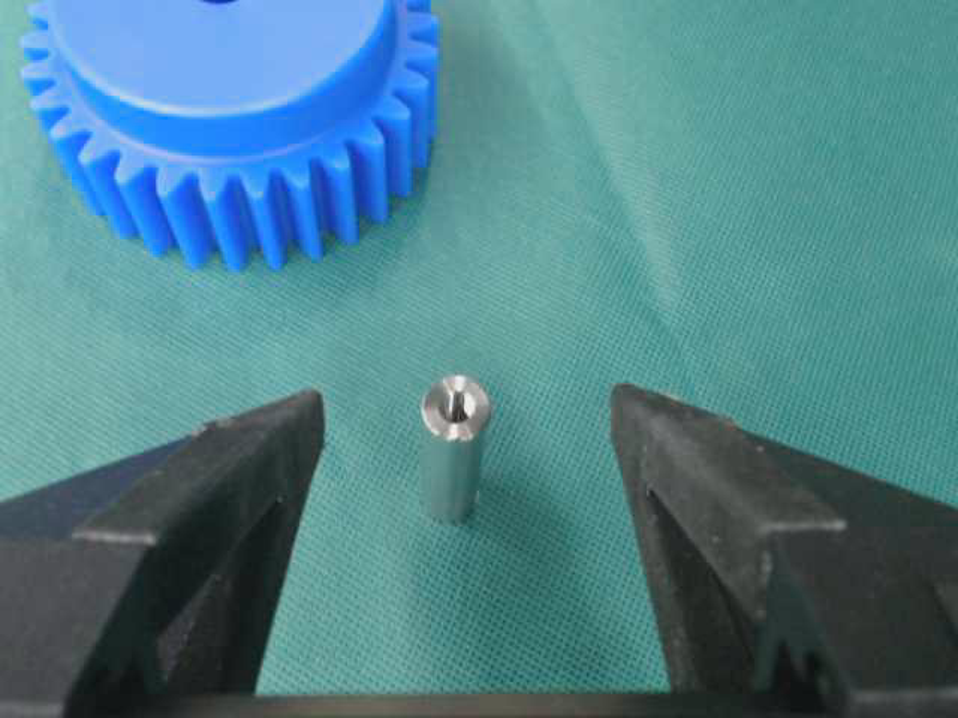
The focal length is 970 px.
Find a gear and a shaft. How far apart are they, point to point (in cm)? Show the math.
Gear: at (240, 111), depth ≈ 15.5 cm
Shaft: at (451, 448), depth ≈ 15.3 cm
Gap across the image ≈ 6.3 cm
Depth gap = 15.5 - 15.3 = 0.2 cm
Total distance = sqrt(gap across the image^2 + depth gap^2) = sqrt(6.3^2 + 0.2^2) = 6.3 cm
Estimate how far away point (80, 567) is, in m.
0.08
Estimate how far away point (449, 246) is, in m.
0.19
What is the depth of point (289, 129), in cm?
16.1
